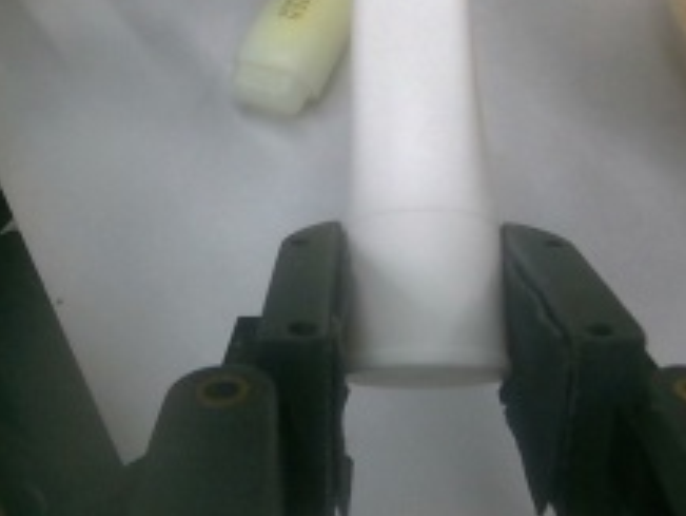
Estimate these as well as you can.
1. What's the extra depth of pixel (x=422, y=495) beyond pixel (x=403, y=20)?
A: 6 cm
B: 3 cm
A
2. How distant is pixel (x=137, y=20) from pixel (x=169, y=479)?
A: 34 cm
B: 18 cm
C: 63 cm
B
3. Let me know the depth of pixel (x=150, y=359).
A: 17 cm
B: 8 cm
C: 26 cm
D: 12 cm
A
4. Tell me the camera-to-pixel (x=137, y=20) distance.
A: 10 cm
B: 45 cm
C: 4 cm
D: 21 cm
D
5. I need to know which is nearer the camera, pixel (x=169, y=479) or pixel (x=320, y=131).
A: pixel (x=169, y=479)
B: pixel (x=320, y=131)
A
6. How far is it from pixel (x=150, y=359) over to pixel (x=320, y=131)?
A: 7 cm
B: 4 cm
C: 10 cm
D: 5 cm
A
